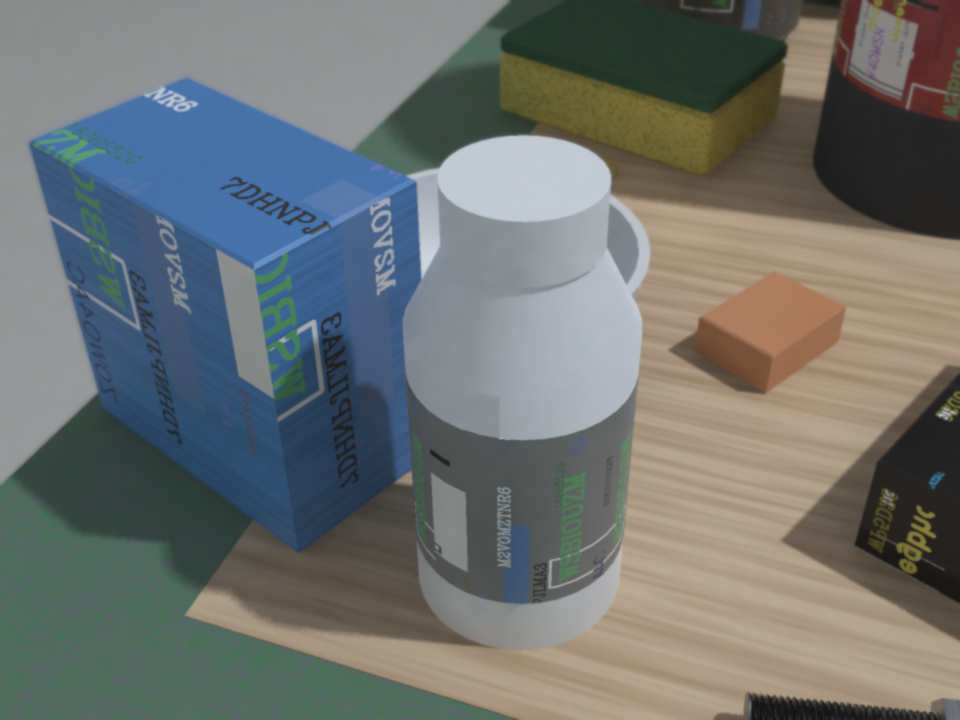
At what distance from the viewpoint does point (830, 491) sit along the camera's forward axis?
0.923 ft

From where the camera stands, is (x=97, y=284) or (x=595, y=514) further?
(x=97, y=284)

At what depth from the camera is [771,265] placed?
14.12 inches

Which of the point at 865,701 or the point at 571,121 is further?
the point at 571,121

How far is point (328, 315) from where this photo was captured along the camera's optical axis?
0.240 m

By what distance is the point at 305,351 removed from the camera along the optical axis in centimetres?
23.9

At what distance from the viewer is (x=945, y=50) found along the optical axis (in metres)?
0.336

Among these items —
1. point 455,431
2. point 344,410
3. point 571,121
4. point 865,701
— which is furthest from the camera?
point 571,121

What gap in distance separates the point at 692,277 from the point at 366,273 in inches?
5.57

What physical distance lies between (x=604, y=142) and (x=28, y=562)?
24.6 centimetres

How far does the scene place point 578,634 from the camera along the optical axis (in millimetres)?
248

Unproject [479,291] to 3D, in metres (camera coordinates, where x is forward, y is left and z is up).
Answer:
(0.200, 0.000, 0.012)

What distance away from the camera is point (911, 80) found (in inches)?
13.67

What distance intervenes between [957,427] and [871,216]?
13.8cm

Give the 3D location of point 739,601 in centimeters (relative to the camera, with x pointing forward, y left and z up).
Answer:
(25.5, -5.7, -5.3)

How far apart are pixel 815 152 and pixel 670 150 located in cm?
5.1

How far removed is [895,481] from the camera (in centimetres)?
24.9
